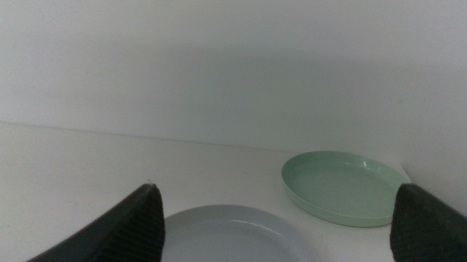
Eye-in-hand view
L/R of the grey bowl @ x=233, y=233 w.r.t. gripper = left
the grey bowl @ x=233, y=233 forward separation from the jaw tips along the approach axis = 26 centimeters
